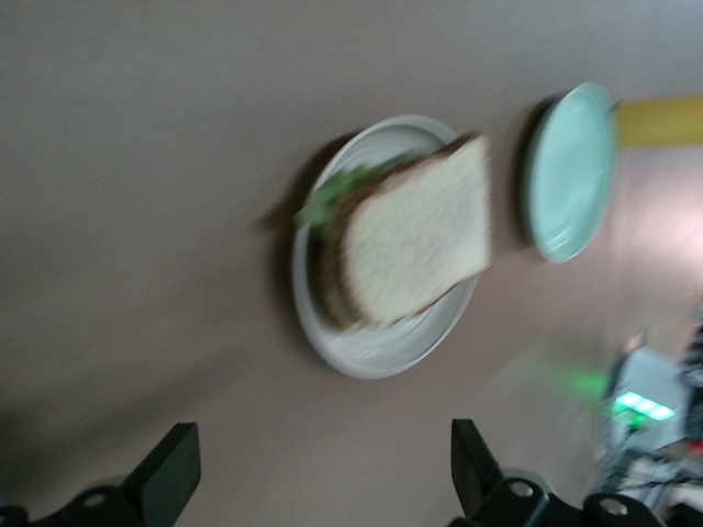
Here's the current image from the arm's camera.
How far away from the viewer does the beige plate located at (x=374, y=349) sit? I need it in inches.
13.8in.

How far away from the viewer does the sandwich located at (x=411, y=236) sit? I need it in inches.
11.8in.

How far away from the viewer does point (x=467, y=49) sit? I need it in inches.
14.8in.

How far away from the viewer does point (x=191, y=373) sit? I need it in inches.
10.4in.

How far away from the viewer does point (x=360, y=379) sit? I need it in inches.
14.4in.

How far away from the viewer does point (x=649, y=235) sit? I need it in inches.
32.3in.

